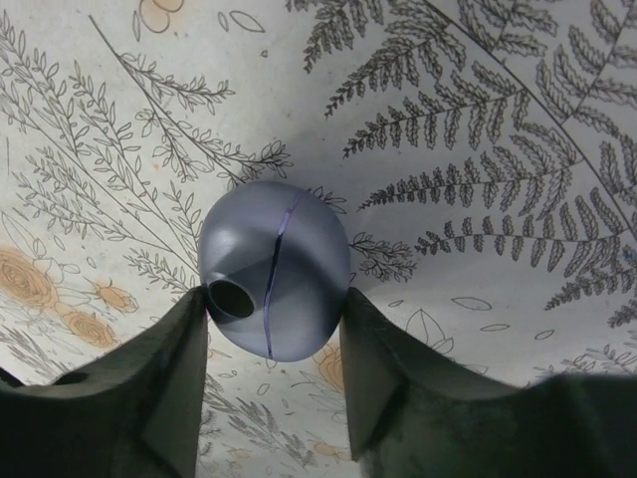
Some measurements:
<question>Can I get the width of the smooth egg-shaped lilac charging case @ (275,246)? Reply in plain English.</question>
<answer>About 4.5 cm, judging by the image.</answer>
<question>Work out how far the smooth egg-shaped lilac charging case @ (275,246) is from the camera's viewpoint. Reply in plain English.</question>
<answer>Looks like 11.5 cm.</answer>
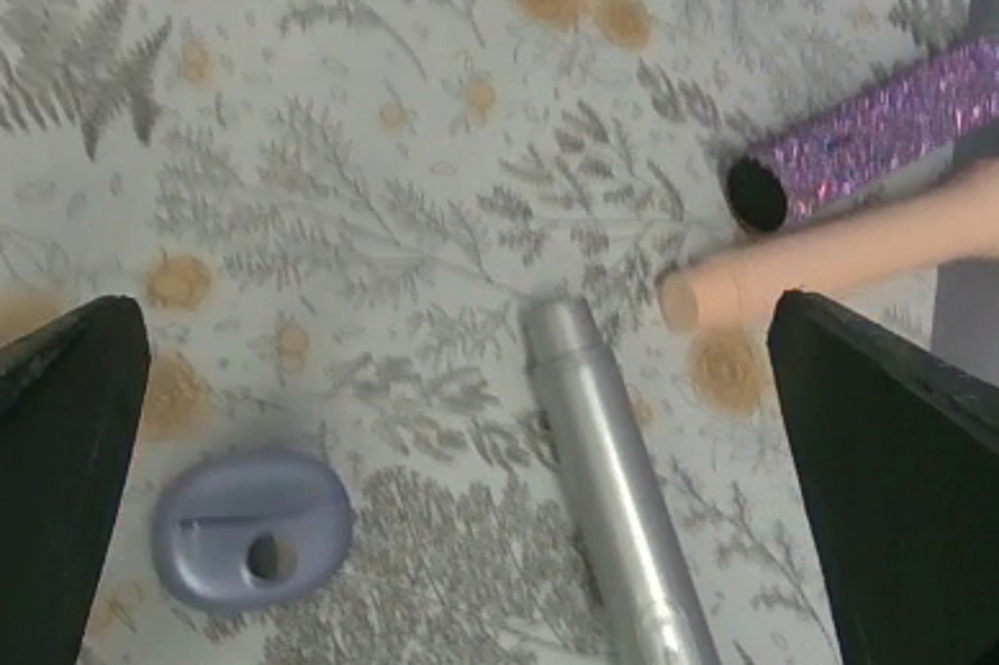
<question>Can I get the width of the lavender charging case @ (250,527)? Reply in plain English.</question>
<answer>About 6.2 cm, judging by the image.</answer>
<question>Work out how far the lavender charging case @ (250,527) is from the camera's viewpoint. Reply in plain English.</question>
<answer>Looks like 34.0 cm.</answer>
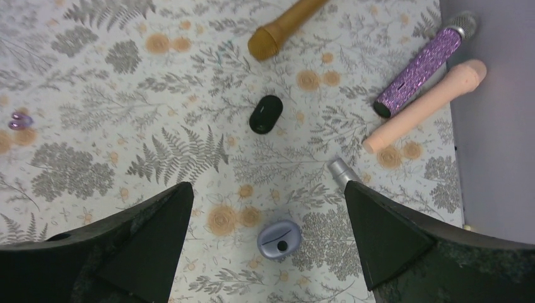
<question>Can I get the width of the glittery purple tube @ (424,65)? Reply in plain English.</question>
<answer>About 3.7 cm, judging by the image.</answer>
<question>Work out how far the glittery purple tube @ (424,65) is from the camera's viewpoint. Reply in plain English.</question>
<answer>Looks like 43.5 cm.</answer>
